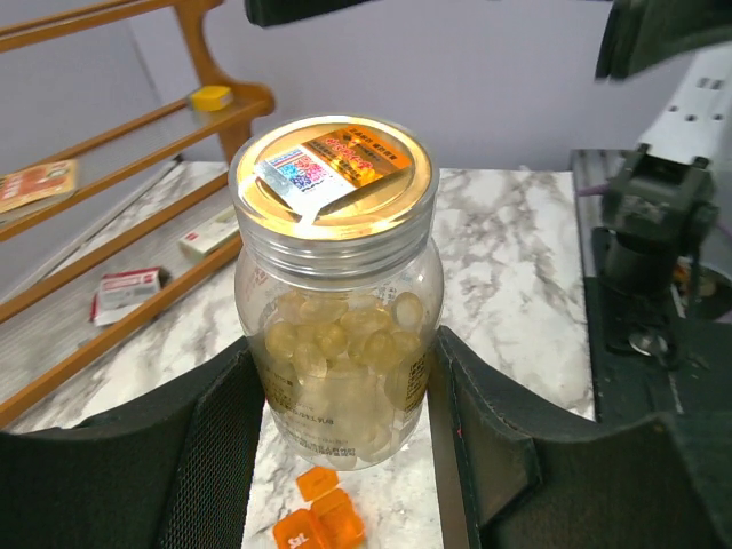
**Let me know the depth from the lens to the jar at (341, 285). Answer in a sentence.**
The jar at (341, 285) lies at roughly 8 centimetres from the camera.

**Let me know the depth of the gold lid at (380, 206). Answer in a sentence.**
The gold lid at (380, 206) lies at roughly 7 centimetres from the camera.

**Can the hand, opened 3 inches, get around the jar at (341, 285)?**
yep

